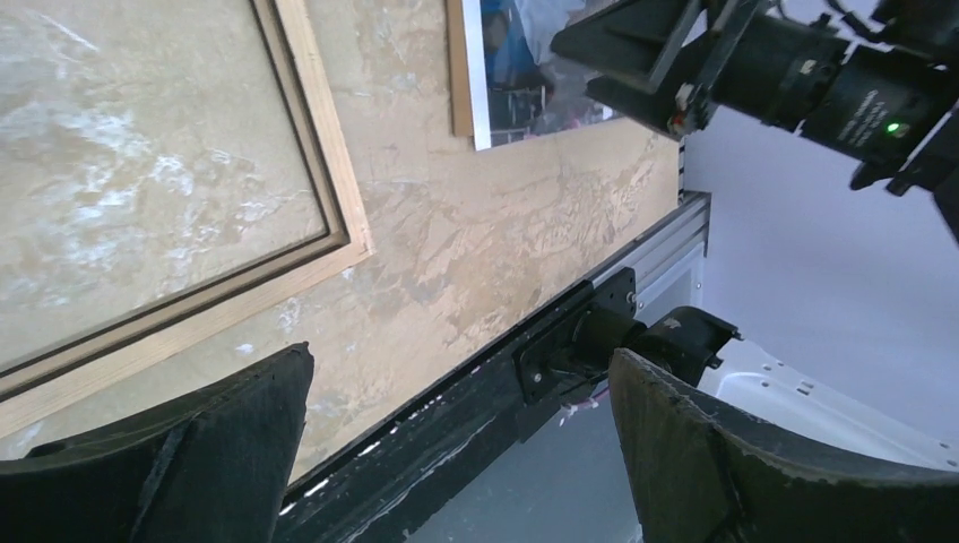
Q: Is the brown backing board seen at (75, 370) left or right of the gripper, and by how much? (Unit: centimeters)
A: left 17.9
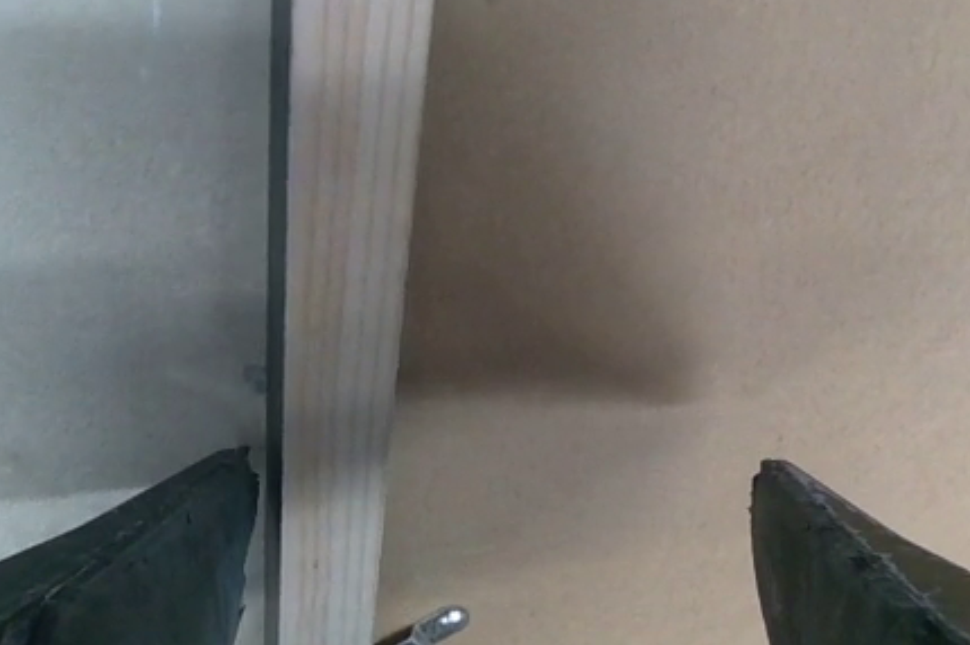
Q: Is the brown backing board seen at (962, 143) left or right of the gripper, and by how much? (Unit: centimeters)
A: right 7.5
